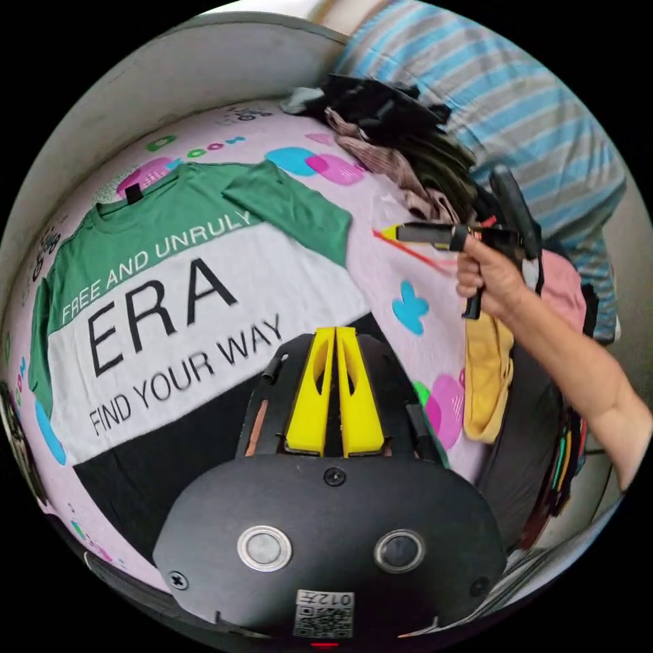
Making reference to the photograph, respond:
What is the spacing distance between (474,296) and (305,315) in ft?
0.788

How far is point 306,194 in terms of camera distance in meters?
0.326

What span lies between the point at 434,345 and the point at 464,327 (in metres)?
0.140

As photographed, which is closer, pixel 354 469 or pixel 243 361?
pixel 354 469

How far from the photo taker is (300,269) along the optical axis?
287mm

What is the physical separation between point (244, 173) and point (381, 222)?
0.310 metres

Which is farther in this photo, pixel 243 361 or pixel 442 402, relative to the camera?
pixel 442 402

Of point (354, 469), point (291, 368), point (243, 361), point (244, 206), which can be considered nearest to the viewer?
point (354, 469)

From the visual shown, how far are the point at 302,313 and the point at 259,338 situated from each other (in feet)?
0.228

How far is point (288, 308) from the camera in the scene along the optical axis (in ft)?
0.852

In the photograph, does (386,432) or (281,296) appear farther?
(281,296)

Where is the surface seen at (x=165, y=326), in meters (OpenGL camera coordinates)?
(-0.207, 0.009, -0.191)

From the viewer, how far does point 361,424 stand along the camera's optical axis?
6.8 centimetres

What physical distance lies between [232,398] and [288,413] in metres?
0.166

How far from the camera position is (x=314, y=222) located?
0.312m

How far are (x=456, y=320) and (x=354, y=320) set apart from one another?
28.6 cm

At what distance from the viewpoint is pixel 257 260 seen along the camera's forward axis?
263 millimetres

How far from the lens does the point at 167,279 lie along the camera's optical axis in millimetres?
203

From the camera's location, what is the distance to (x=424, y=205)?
413 millimetres

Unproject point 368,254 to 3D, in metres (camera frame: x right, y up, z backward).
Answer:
(0.076, 0.153, -0.348)

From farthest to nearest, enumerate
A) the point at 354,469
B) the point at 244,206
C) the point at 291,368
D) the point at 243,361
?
the point at 244,206 → the point at 243,361 → the point at 291,368 → the point at 354,469

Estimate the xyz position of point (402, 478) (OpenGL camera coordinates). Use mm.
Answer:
(22, -43, -45)

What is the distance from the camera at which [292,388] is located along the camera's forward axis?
8.2 centimetres
